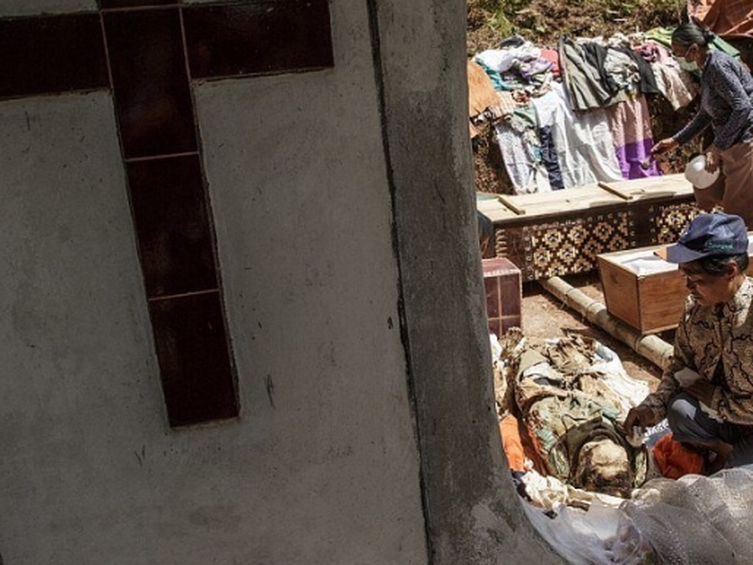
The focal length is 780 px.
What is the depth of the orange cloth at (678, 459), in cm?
369.3
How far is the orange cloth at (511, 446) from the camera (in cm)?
407.4
